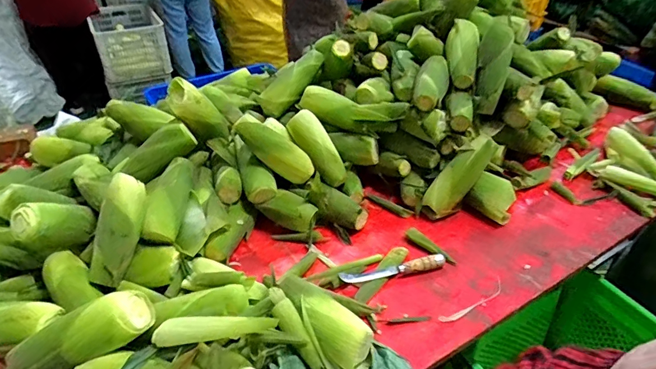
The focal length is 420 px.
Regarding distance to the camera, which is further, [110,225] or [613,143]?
[613,143]

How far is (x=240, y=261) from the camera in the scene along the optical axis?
2.752 feet

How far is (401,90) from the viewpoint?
1.06 meters

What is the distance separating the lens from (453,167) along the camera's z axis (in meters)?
0.89

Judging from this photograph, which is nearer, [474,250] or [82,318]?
[82,318]

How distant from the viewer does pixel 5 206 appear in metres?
0.76

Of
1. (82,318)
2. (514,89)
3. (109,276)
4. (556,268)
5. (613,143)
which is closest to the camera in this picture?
(82,318)

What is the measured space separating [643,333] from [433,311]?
1.781ft

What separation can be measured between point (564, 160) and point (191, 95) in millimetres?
910

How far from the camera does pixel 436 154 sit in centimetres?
95.7

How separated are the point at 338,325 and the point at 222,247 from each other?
29.9cm

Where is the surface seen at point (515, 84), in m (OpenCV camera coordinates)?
(0.416, -0.222, 0.935)

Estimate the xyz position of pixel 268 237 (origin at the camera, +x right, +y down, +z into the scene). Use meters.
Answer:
(-0.127, 0.112, 0.896)

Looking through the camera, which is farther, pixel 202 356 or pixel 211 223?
pixel 211 223

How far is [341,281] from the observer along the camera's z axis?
771 millimetres

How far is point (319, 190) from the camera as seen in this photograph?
0.88m

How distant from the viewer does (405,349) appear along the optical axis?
0.68 m

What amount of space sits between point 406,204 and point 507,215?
0.685ft

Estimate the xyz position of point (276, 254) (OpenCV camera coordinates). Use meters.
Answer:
(-0.105, 0.144, 0.864)

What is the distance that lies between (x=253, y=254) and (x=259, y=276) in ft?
0.22

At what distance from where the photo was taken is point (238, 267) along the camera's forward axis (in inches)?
32.36

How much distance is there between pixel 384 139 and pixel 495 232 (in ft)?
1.03

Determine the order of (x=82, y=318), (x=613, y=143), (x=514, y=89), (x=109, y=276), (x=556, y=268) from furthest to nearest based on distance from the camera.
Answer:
(x=613, y=143), (x=514, y=89), (x=556, y=268), (x=109, y=276), (x=82, y=318)
